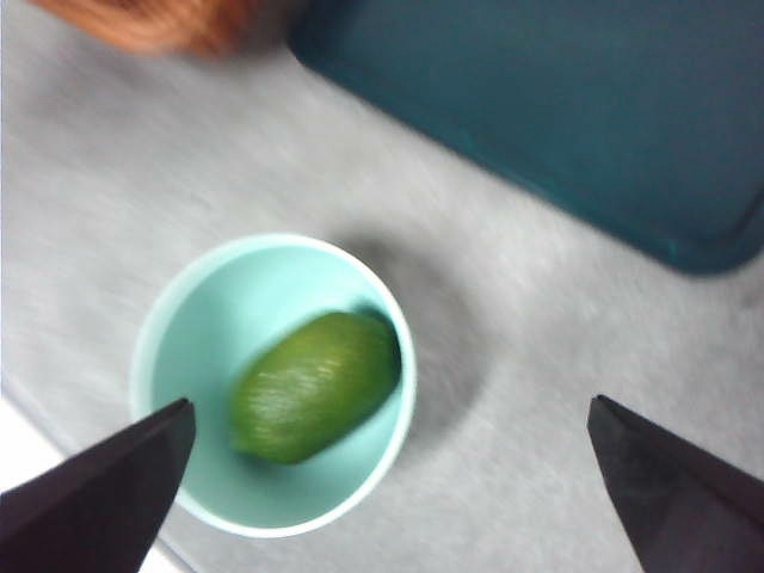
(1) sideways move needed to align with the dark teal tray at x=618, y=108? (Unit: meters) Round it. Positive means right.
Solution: +0.11
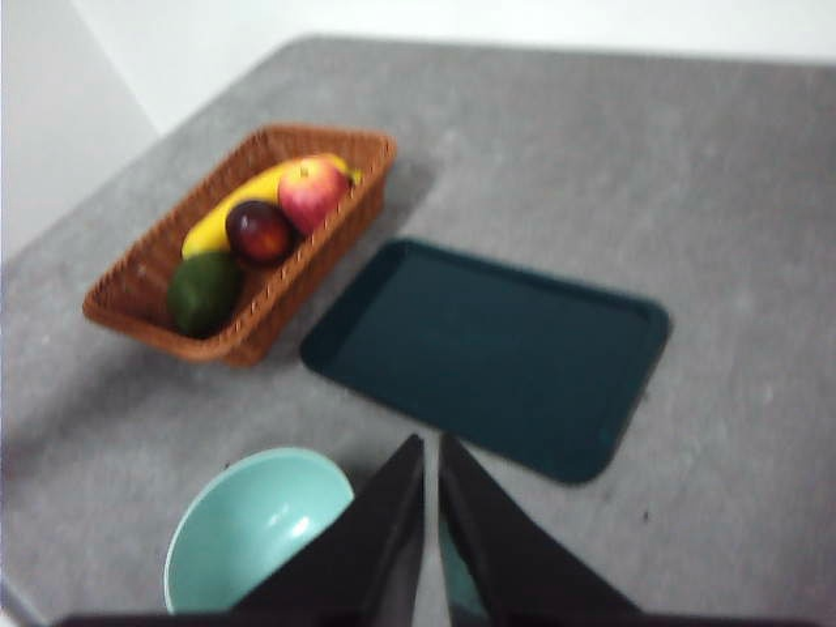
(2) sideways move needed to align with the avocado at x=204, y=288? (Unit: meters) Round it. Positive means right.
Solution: -0.20
